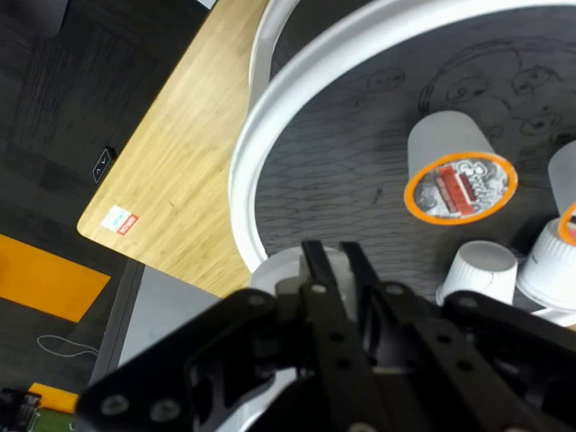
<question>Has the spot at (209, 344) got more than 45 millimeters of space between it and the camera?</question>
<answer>yep</answer>
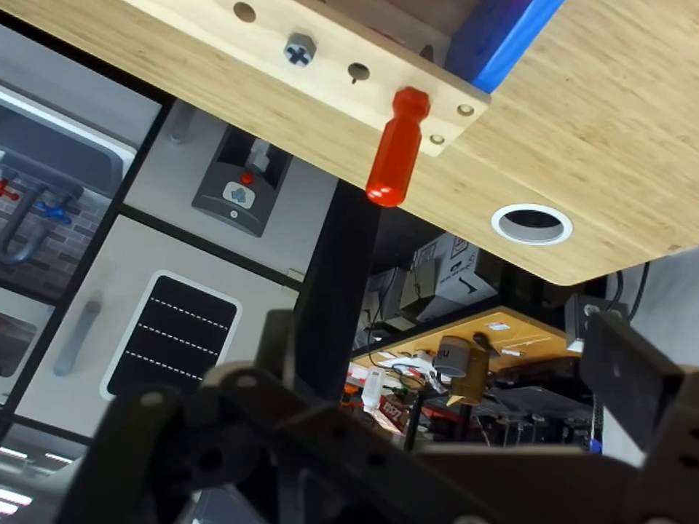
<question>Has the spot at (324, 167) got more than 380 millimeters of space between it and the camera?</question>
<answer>yep</answer>
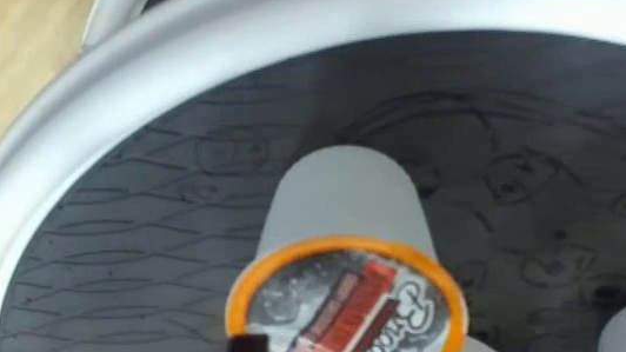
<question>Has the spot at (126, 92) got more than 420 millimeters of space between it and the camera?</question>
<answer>nope</answer>
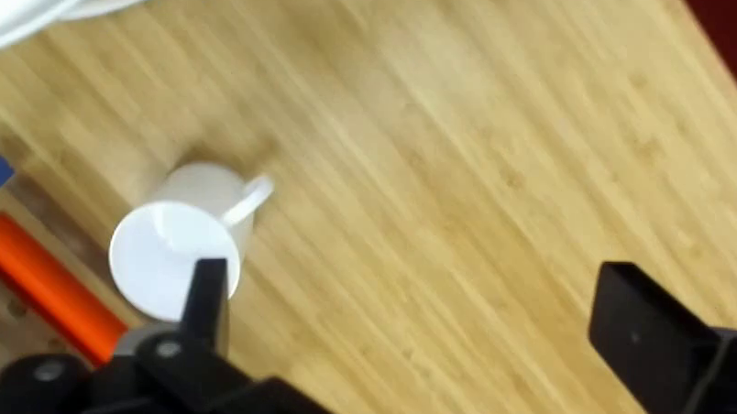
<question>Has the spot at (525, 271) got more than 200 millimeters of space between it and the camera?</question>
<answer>yep</answer>
